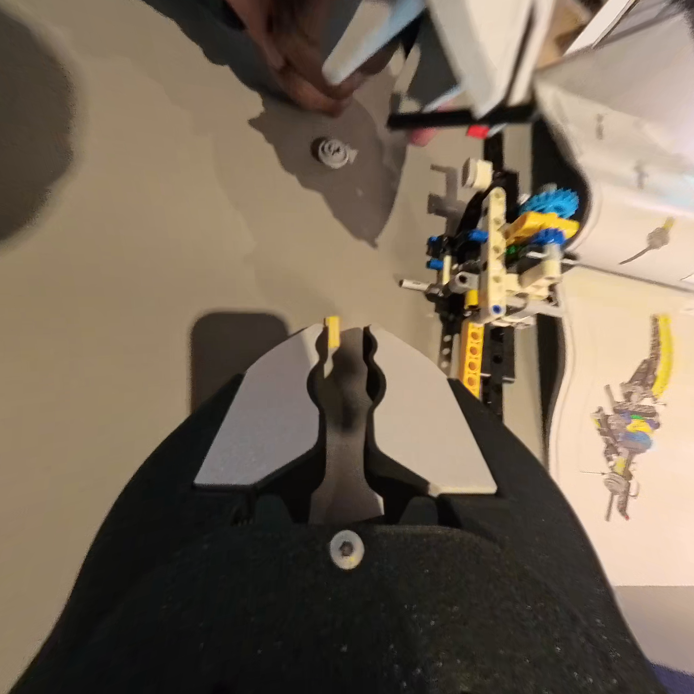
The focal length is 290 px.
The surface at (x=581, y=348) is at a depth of 17 centimetres.
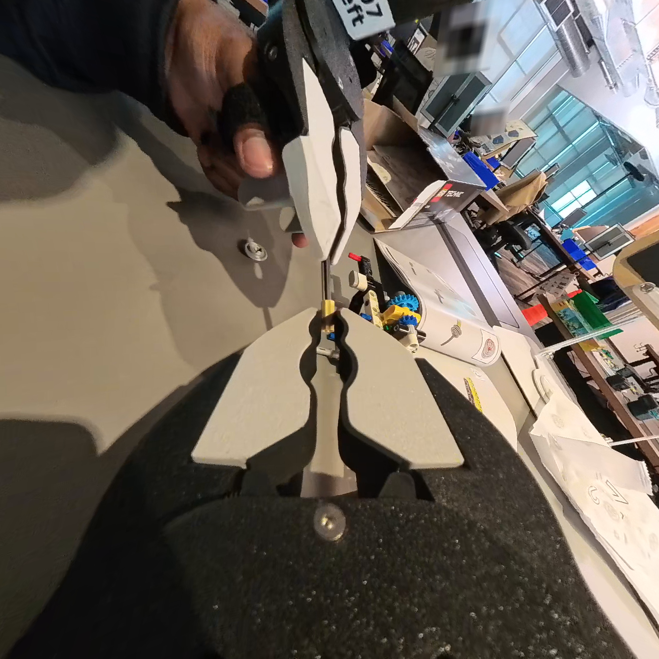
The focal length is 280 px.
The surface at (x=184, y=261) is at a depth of 18 centimetres.
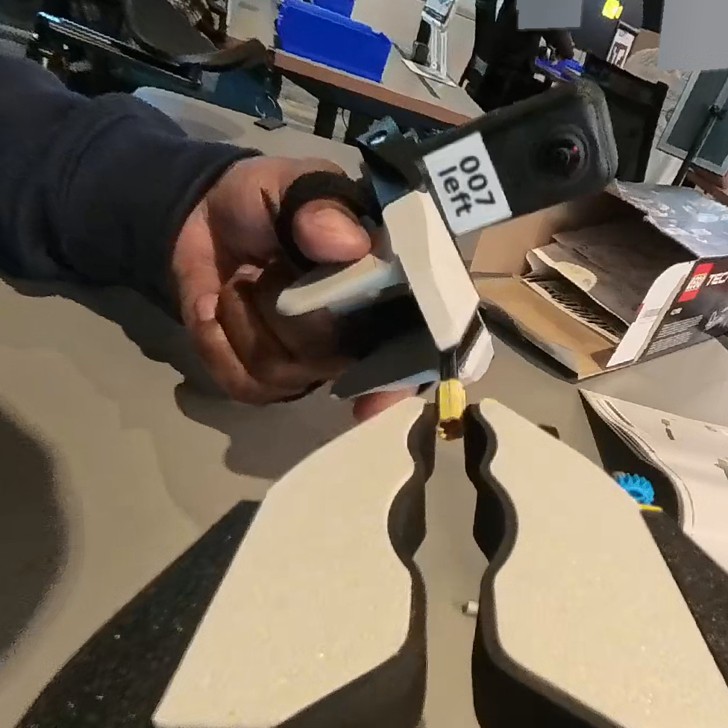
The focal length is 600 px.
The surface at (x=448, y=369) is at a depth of 16 centimetres.
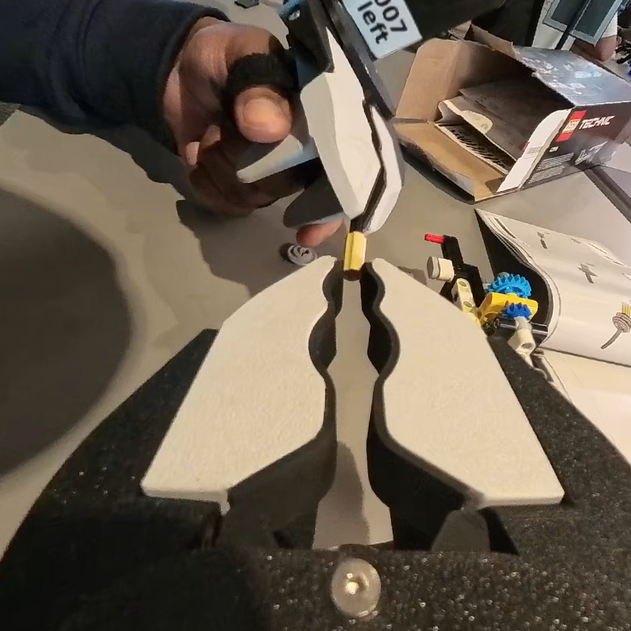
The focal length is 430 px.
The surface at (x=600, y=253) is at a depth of 34 centimetres.
